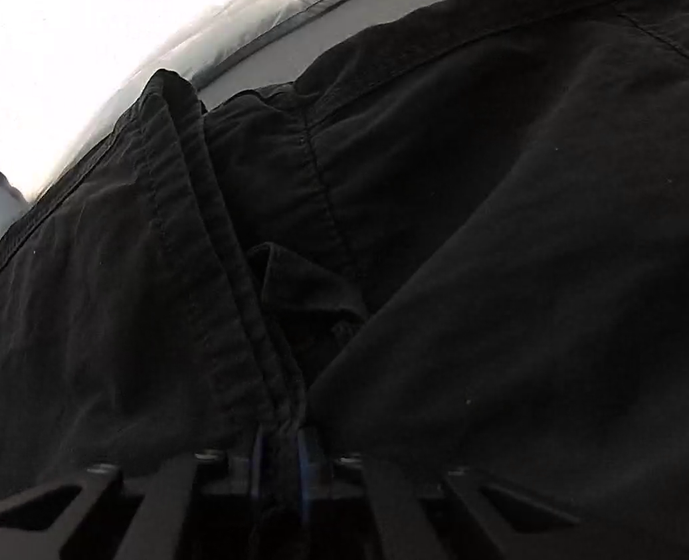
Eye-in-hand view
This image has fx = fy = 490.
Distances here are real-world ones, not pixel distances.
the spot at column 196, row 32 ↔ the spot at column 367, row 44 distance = 29.1 cm.
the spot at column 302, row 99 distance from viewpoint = 25.7 cm.
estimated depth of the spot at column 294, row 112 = 25.3 cm.
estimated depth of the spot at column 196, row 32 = 44.6 cm.
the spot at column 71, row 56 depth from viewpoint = 40.6 cm.
